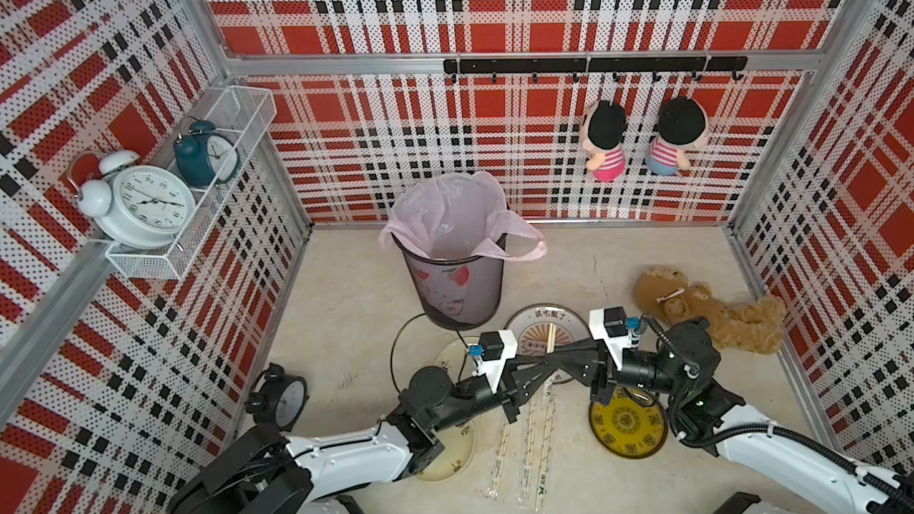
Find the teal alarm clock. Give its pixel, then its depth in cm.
(204, 158), 72.5 cm
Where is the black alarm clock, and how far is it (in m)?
(276, 398), 0.825 m
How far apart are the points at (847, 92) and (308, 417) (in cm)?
123.1
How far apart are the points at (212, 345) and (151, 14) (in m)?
0.584
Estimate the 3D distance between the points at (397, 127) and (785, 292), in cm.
99.4
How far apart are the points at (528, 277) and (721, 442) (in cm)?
61.6
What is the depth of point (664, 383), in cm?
64.5
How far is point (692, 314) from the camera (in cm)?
93.9
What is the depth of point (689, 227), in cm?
125.1
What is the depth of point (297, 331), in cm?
104.4
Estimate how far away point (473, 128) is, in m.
1.072
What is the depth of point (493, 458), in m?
0.844
